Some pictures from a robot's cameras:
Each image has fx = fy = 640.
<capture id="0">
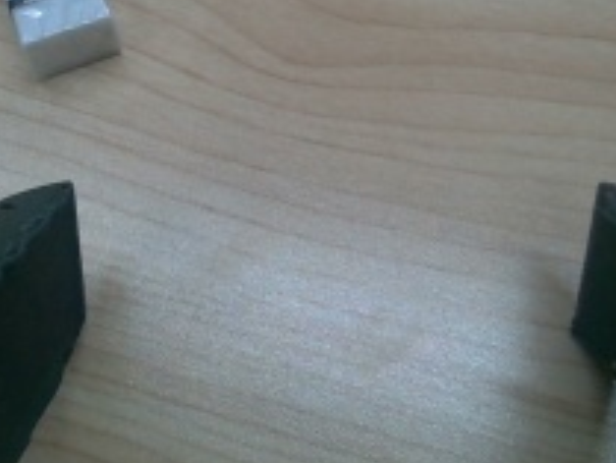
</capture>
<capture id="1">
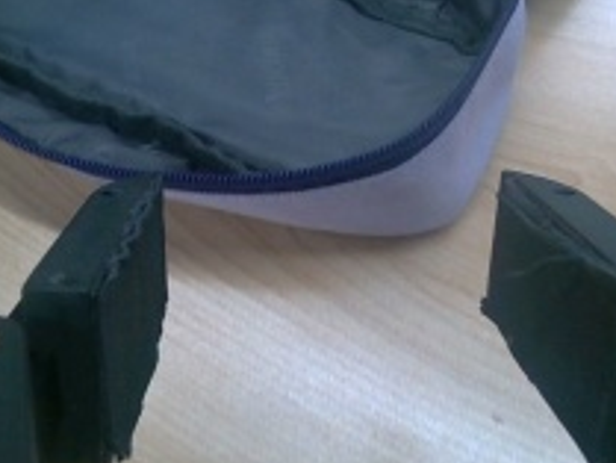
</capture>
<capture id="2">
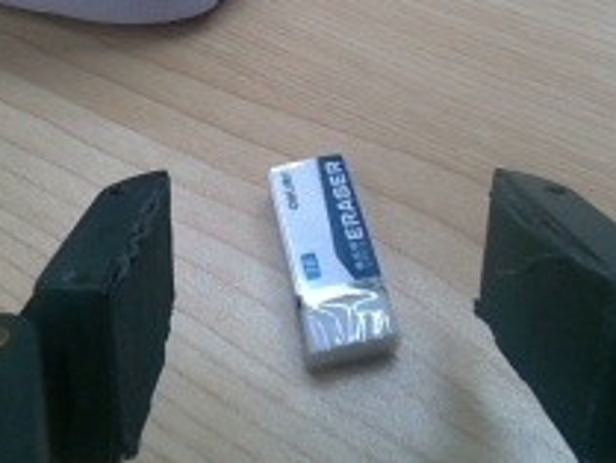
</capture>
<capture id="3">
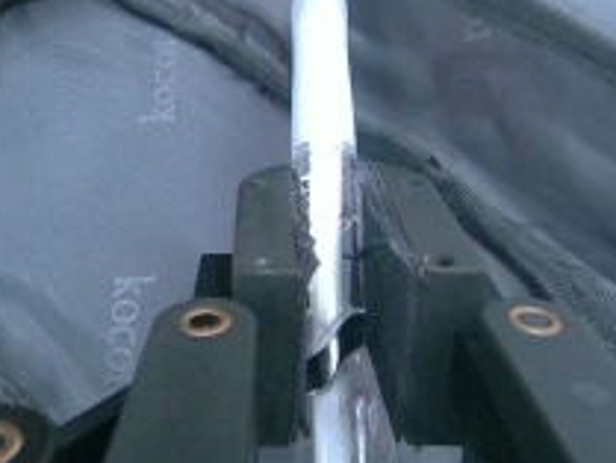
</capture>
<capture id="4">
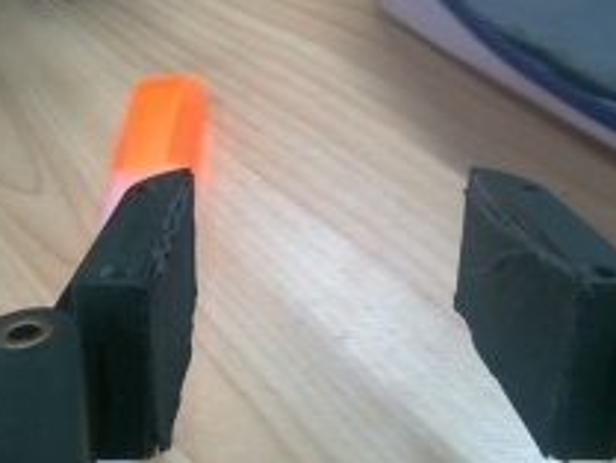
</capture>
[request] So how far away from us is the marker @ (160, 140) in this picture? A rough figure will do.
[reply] 18 centimetres
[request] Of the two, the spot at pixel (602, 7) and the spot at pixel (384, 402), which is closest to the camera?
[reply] The spot at pixel (384, 402)
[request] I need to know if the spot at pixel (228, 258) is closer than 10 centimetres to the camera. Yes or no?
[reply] No
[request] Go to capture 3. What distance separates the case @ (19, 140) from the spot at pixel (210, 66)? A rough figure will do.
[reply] 5 centimetres
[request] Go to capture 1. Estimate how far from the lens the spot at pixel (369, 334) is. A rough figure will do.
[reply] 18 centimetres
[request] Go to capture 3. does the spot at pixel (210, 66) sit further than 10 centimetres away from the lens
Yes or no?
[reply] Yes
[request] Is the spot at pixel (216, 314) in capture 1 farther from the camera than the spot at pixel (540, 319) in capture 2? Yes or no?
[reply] Yes
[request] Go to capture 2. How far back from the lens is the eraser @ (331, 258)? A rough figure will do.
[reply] 13 centimetres
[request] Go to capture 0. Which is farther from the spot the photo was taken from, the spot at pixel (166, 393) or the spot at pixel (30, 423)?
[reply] The spot at pixel (166, 393)
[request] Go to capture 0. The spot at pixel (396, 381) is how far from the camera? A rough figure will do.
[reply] 10 centimetres
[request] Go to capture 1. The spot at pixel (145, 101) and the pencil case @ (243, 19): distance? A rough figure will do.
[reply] 5 centimetres
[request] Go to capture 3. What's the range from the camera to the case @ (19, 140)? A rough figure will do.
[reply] 14 centimetres
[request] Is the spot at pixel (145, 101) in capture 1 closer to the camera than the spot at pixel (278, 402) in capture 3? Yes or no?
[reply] No
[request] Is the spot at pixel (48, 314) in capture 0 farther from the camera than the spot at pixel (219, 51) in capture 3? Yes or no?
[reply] No
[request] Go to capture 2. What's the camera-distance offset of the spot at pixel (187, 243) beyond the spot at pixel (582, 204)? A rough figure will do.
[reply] 5 centimetres
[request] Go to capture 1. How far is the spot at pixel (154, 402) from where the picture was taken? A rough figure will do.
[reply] 17 centimetres
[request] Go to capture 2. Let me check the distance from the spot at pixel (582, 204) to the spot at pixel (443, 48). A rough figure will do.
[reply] 9 centimetres
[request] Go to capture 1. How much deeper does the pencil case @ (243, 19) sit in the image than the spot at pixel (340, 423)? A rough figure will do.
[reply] 6 centimetres
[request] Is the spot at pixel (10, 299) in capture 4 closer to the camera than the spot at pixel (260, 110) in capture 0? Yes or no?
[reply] No
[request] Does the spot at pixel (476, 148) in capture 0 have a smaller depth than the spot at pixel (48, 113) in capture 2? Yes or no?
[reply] Yes
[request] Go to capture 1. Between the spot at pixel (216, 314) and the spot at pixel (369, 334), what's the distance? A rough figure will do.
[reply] 4 centimetres
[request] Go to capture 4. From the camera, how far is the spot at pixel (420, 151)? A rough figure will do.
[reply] 19 centimetres
